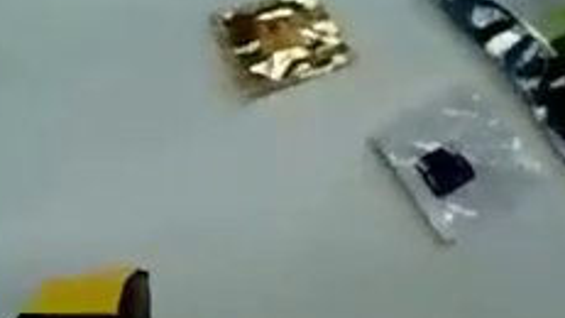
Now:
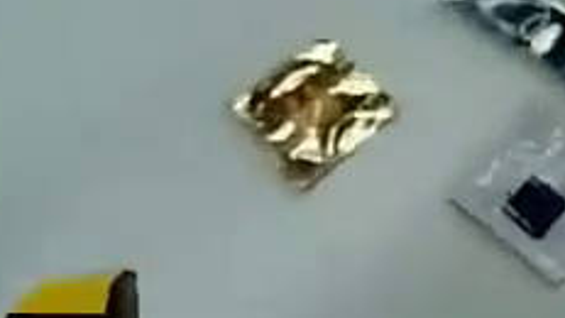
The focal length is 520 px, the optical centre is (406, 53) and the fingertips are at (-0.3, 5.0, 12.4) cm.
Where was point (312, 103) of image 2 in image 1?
[282, 34]
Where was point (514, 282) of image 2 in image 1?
[408, 228]
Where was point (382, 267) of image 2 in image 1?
[295, 178]
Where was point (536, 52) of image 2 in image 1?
[492, 51]
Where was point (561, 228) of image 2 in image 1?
[463, 195]
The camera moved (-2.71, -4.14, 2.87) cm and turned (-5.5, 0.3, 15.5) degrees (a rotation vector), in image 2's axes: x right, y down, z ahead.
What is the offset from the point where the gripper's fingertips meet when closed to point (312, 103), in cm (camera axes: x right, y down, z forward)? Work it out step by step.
In image 1: (282, 34)
Lens distortion: small
Without the rotation = (282, 34) rotated by (5.5, -0.3, -15.5) degrees = (271, 19)
Shift in y = 19 - 103 = -84 px
Pixels from centre = 19 - 53 = -34 px
Depth = (focal length * move down - pixels from centre * move ahead) / shift = (520 * (-4.14) - (-34) * 2.87) / (-84) = (-2152.8 - (-97.58)) / (-84) = -2055.22 / (-84) = 24.5 cm
Right of the camera = (x - centre x) * depth / focal length = (312 - 406) * 24.5 / 520 = -4.4 cm
Down from the camera = (y - centre y) * depth / focal length = (103 - 53) * 24.5 / 520 = 2.4 cm
Offset = (right, down, depth) - fingertips = (-4.4, 2.4, 24.5) - (-0.3, 5.0, 12.4) = (-4.1, -2.6, 12.1) cm
Between the fingers? no
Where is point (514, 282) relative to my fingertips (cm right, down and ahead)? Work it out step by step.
In image 1: (408, 228)
Lens distortion: too large to triangulate
Depth: about 19.3 cm
Right of the camera: about 4.4 cm
Down from the camera: about 9.3 cm
Offset = (right, down, depth) - fingertips = (4.4, 9.3, 19.3) - (-0.3, 5.0, 12.4) = (4.7, 4.3, 6.9) cm
Between the fingers? no
